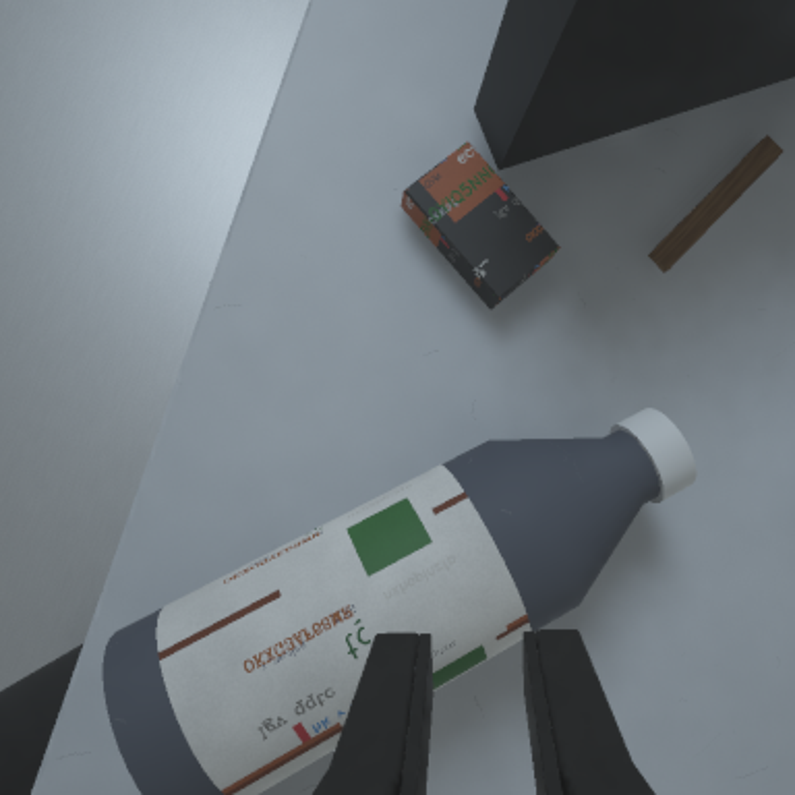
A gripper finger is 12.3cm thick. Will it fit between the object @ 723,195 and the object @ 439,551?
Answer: No
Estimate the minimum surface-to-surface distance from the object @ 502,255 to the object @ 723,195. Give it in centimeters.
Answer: 4.1
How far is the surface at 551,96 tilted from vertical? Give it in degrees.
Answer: 0
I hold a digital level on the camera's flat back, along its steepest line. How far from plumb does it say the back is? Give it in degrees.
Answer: 82
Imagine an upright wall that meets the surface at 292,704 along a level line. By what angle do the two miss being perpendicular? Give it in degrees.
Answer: 14
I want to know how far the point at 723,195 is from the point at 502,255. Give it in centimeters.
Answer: 10.3
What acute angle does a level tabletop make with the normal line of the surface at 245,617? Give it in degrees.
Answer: 53
